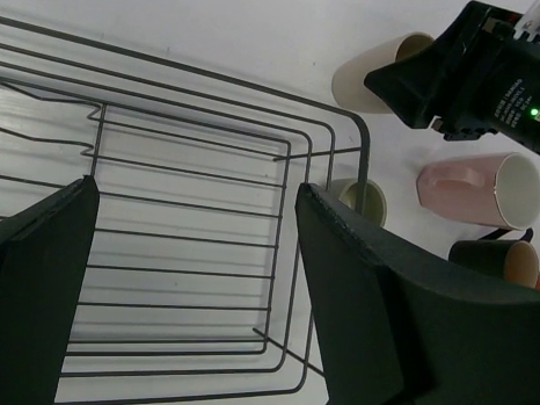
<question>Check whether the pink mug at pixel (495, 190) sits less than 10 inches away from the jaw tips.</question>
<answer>Nope.</answer>
